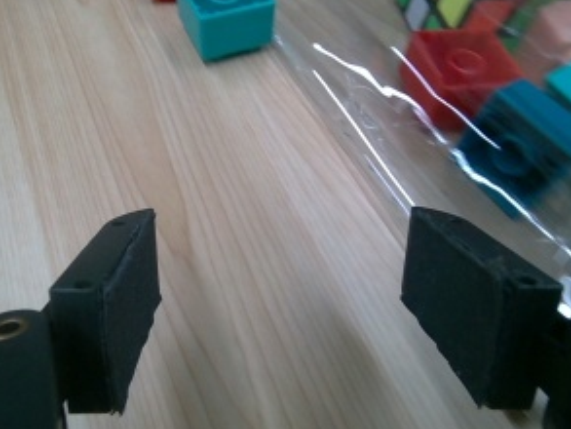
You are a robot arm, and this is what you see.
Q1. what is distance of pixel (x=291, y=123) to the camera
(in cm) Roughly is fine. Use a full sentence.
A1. The distance between the lens and pixel (x=291, y=123) is 16 cm.

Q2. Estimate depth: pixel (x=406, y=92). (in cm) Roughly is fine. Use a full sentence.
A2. From the viewpoint of this photo, pixel (x=406, y=92) is 17 cm away.

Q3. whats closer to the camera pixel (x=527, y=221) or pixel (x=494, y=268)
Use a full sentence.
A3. In the comparison between pixel (x=527, y=221) and pixel (x=494, y=268), the closer to the camera is pixel (x=494, y=268).

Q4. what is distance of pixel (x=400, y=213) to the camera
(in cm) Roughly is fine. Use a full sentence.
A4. The camera sees pixel (x=400, y=213) at a depth of 15 cm.

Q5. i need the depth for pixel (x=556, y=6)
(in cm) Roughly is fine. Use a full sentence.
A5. From the viewpoint of this photo, pixel (x=556, y=6) is 16 cm away.

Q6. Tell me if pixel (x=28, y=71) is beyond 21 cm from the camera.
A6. No.

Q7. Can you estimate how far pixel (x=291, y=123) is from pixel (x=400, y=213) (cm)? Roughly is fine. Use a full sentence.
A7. Going straight from pixel (x=400, y=213) to pixel (x=291, y=123) covers 5 cm.

